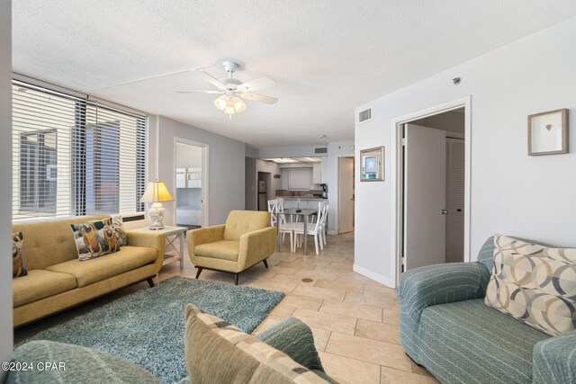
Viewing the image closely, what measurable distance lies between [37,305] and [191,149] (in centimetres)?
621

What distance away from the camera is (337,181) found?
6777 millimetres

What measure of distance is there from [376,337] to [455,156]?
3173 mm

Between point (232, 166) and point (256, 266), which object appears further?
point (232, 166)

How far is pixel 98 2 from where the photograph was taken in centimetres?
167

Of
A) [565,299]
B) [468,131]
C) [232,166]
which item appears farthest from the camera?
[232,166]

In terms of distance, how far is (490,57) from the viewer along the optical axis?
2197 mm

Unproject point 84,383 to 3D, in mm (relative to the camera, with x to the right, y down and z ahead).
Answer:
(-393, 370, 473)

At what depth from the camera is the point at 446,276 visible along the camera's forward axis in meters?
1.73

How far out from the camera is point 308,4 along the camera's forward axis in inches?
66.1

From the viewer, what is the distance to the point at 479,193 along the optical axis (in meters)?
2.26

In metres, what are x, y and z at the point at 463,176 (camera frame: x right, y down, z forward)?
(2.79, -0.24, 3.90)

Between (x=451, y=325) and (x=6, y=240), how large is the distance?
78.6 inches

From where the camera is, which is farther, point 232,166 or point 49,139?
point 232,166

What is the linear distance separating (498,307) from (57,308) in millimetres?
3343

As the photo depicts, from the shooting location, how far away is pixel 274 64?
2502 mm

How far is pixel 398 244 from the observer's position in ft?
10.3

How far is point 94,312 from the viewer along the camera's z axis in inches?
92.1

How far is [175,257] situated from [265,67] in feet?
9.92

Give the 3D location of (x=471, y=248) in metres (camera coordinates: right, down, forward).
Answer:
(1.74, 0.54, 2.33)

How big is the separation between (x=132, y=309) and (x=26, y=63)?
2.72 metres

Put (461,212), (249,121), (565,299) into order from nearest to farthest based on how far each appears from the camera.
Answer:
(565,299) < (461,212) < (249,121)
